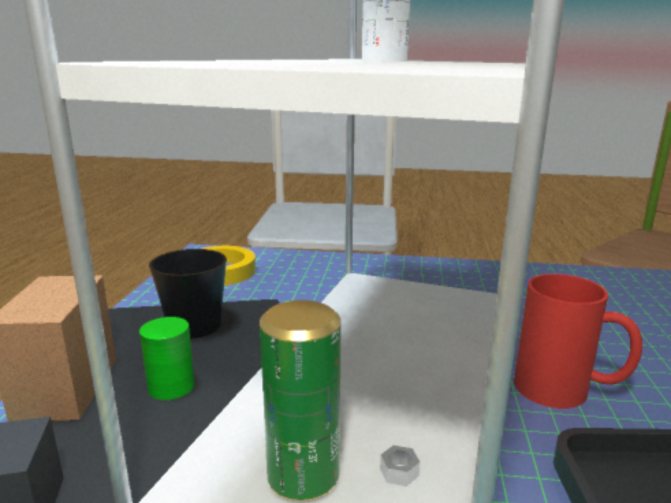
Q1. depth of the spot at pixel (227, 89)
(A) 38.0cm
(B) 60.7cm
(C) 23.8cm
A1. (C)

Q2. depth of the spot at pixel (37, 427)
(A) 24.3cm
(B) 39.0cm
A2. (B)

Q3. depth of the mug at (566, 341)
(A) 71.8cm
(B) 48.0cm
(C) 32.1cm
(D) 107.4cm
A3. (B)

Q4. depth of the cylinder at (167, 357)
(A) 24.4cm
(B) 49.9cm
A4. (B)

